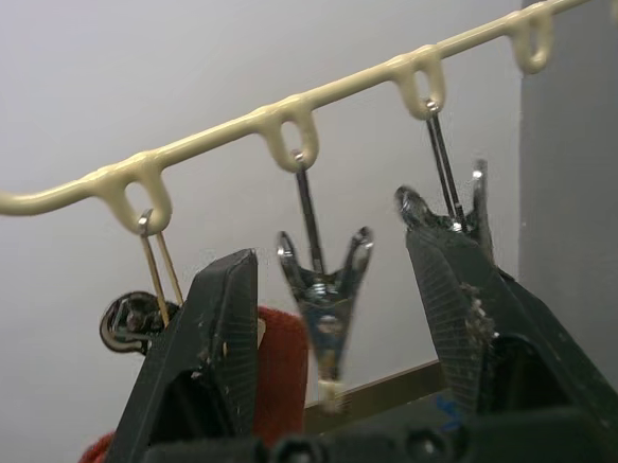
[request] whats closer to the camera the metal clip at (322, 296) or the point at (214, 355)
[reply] Should be the point at (214, 355).
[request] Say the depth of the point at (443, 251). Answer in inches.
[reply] It's 3.3 in away.
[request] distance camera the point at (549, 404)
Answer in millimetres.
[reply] Roughly 62 mm.
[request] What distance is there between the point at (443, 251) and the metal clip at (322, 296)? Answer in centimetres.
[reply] Somewhere around 4.8 cm.
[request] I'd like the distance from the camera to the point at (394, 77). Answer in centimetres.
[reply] I'd say 14.2 cm.
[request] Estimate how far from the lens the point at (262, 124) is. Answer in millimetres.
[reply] About 131 mm from the camera.
